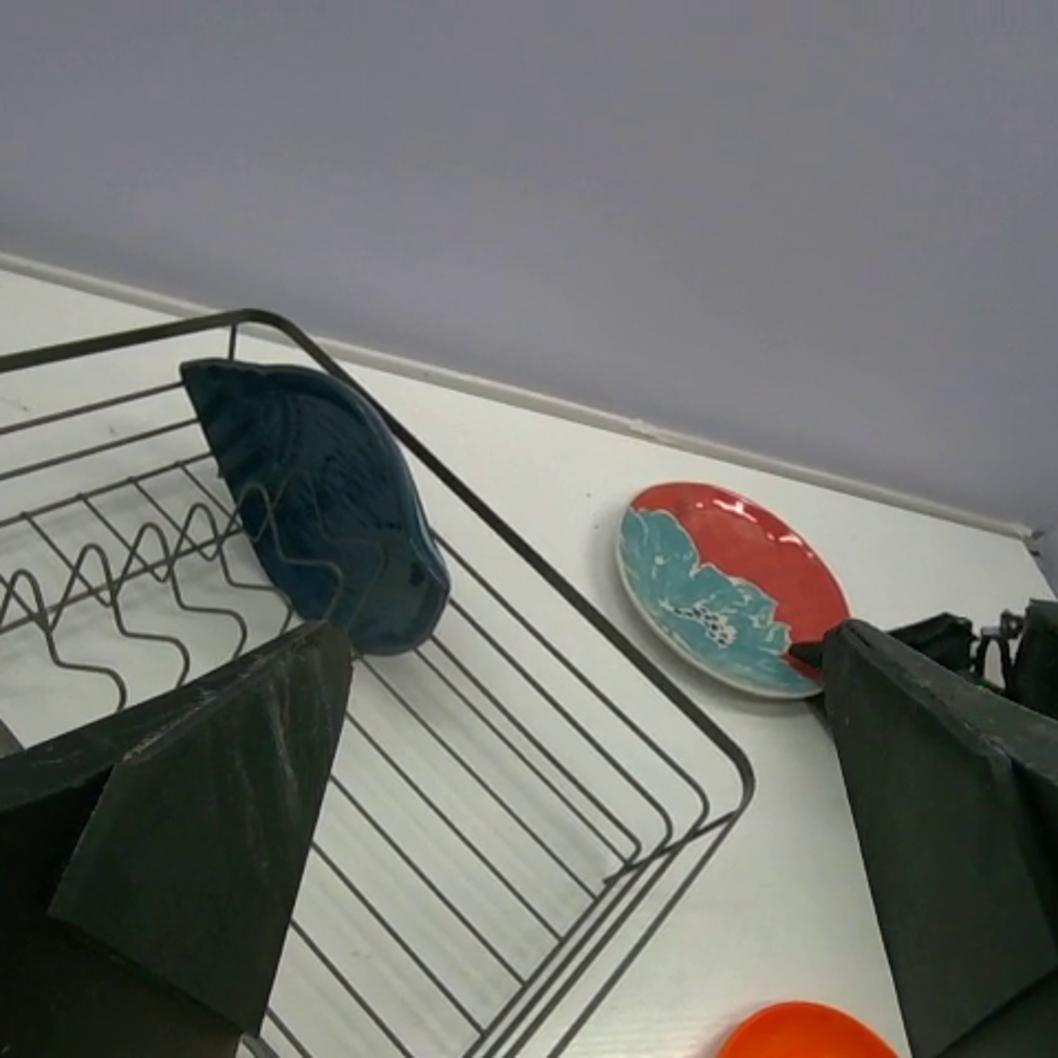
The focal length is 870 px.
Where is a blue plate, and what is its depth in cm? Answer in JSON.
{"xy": [307, 452], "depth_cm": 46.7}
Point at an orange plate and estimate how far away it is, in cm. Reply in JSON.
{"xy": [801, 1023], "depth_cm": 46.7}
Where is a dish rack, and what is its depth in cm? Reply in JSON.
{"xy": [532, 799], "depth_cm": 49.7}
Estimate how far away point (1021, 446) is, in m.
0.94
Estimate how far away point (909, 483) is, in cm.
95.8
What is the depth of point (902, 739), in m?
0.11
